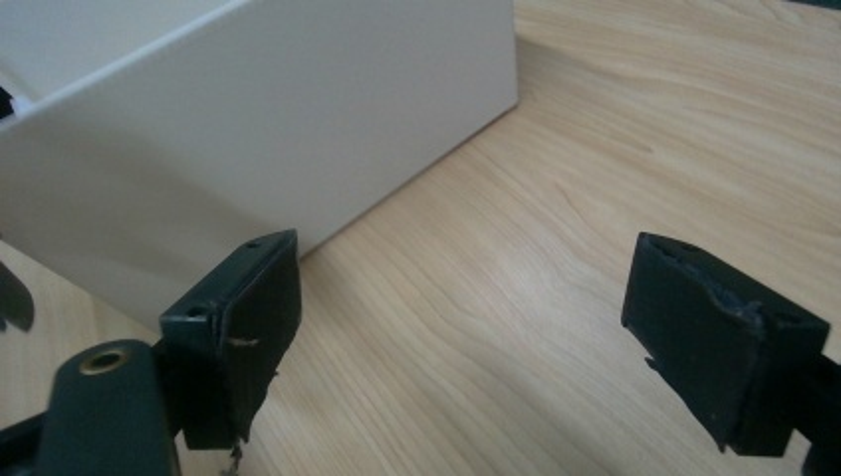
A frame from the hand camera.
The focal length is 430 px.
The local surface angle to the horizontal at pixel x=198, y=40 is 88°.
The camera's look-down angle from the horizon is 51°.
